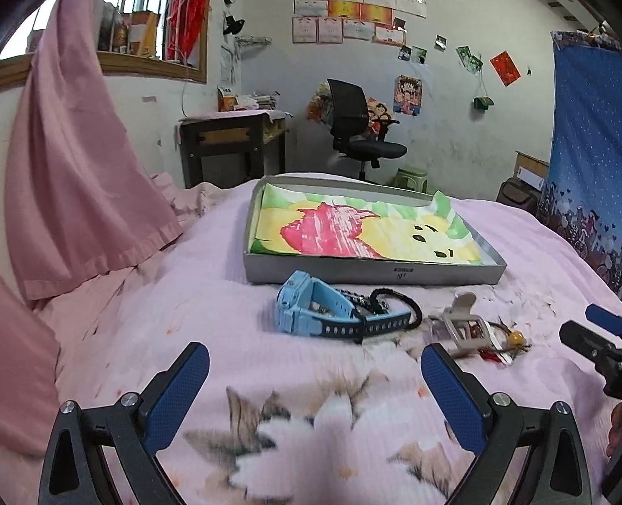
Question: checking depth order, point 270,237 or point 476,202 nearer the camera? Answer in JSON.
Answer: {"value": "point 270,237"}

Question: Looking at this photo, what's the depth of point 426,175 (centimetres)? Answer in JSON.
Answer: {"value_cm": 218.6}

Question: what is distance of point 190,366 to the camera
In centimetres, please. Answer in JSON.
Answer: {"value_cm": 8.6}

